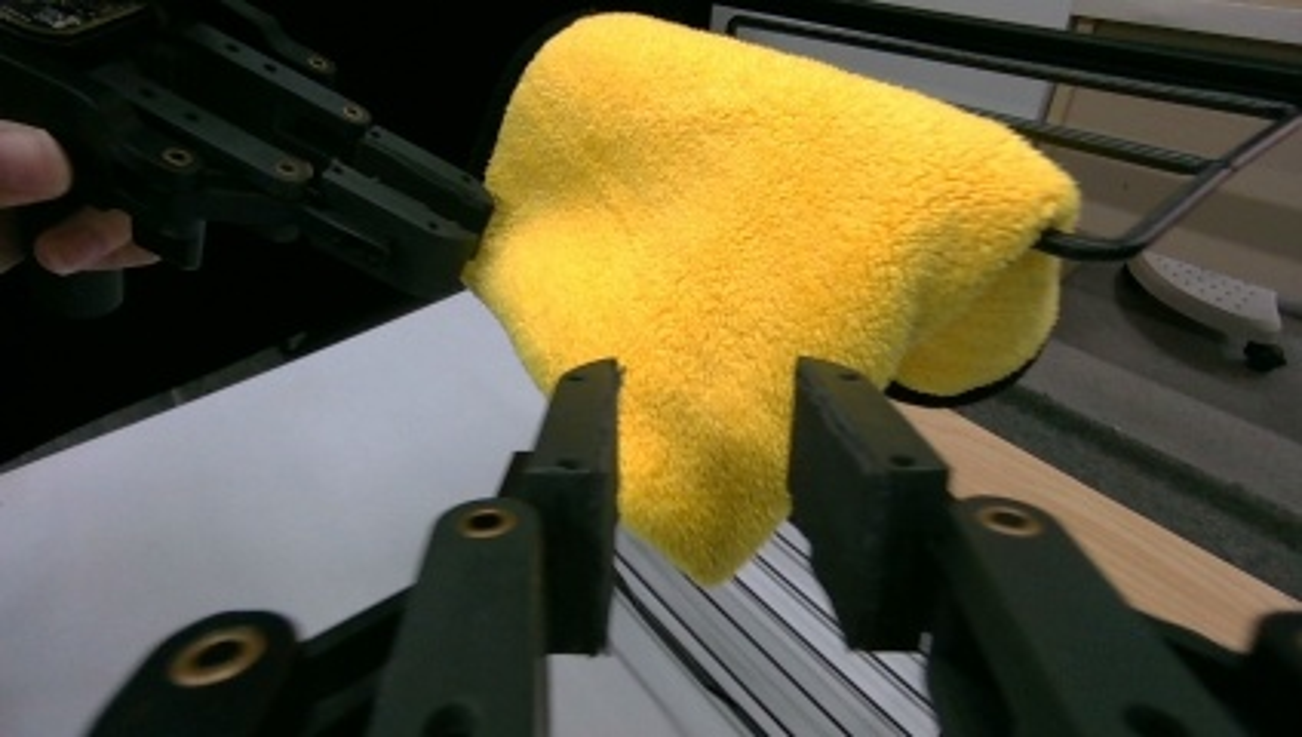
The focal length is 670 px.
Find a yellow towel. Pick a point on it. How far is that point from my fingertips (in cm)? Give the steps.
Where the fingertips would meet: pixel (702, 407), depth: about 11.2 cm
Yellow towel: pixel (766, 210), depth: about 13.9 cm
Ahead = object depth - fingertip depth = 13.9 - 11.2 = 2.7 cm
Right of the fingertips: about 1.5 cm
Down from the fingertips: about -3.9 cm
Straight-line distance = sqrt(ahead^2 + right^2 + down^2) = sqrt(2.7^2 + 1.5^2 + (-3.9)^2) = 5.0 cm
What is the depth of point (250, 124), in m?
0.18
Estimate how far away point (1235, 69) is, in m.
0.74
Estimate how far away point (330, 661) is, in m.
0.06
